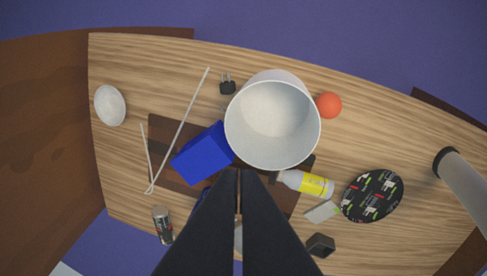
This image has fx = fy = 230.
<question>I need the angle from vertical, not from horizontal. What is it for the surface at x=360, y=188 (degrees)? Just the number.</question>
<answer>90</answer>
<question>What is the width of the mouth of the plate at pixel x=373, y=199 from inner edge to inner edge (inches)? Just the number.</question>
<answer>7</answer>
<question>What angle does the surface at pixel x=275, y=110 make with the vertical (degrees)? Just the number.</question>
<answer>90</answer>
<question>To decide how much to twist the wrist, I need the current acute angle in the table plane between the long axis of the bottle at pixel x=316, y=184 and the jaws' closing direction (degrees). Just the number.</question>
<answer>15</answer>
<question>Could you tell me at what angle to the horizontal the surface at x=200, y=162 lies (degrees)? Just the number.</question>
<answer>0</answer>
